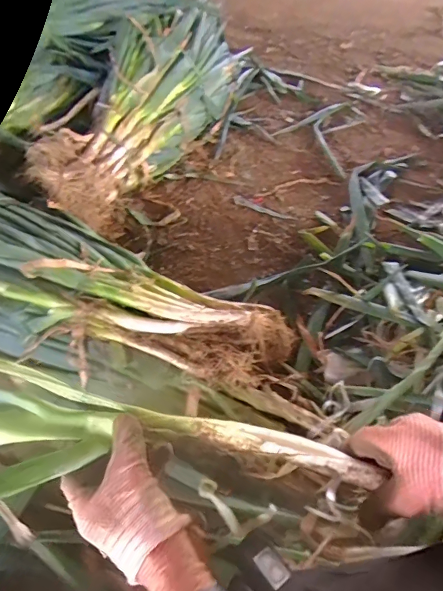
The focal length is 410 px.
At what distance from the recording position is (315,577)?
1.059 feet

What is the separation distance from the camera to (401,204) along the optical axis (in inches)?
42.60

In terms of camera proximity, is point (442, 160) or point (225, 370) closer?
point (225, 370)

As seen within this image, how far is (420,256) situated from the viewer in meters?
0.90

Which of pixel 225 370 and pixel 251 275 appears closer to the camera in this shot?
pixel 225 370

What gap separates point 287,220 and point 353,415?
52.5 cm

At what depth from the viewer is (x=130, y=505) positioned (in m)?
0.30

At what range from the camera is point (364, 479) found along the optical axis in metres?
0.33

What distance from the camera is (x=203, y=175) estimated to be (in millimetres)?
1163

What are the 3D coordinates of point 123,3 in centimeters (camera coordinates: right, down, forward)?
(-28.5, -85.4, 117.4)

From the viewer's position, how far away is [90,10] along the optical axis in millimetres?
1157

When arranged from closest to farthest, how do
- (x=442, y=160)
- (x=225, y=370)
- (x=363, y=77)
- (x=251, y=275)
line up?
1. (x=225, y=370)
2. (x=251, y=275)
3. (x=442, y=160)
4. (x=363, y=77)

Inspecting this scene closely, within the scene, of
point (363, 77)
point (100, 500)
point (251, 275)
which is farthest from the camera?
point (363, 77)

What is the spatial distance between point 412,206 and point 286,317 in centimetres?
54.4

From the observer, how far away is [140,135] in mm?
1048

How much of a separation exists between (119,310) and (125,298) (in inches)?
1.05

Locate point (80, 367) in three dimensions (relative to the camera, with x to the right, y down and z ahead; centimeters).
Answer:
(-25.1, 12.8, 73.3)

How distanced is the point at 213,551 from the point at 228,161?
3.246 ft

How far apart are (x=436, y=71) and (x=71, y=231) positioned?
4.835 ft

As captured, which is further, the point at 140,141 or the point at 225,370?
the point at 140,141

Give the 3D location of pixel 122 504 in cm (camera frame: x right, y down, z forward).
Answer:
(-7.3, 15.4, 30.5)

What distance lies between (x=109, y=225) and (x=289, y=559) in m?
0.81

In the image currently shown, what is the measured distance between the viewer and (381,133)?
1241 millimetres
